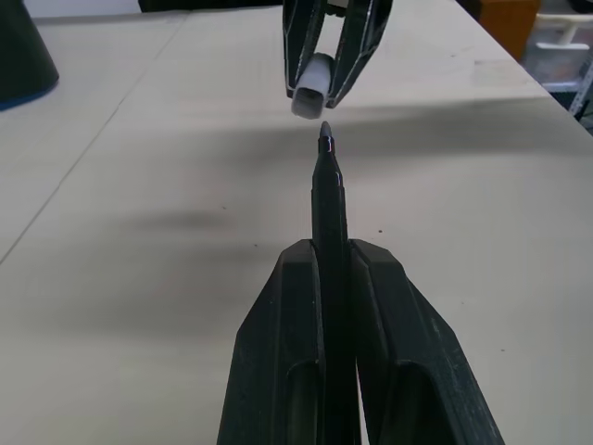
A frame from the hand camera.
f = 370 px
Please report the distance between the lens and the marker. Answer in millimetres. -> 97
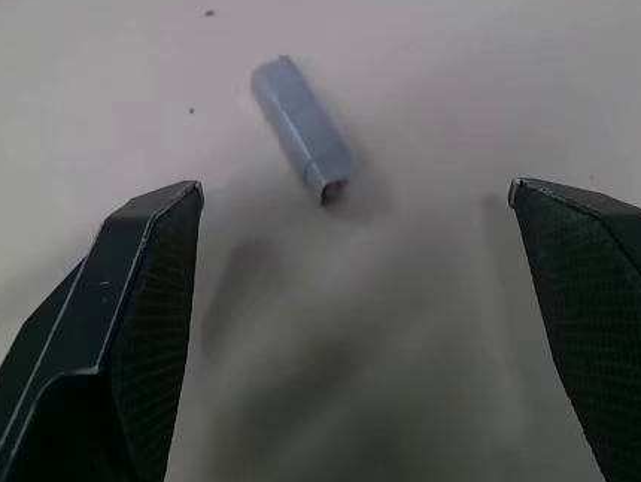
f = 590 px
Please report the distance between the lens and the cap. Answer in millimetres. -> 123
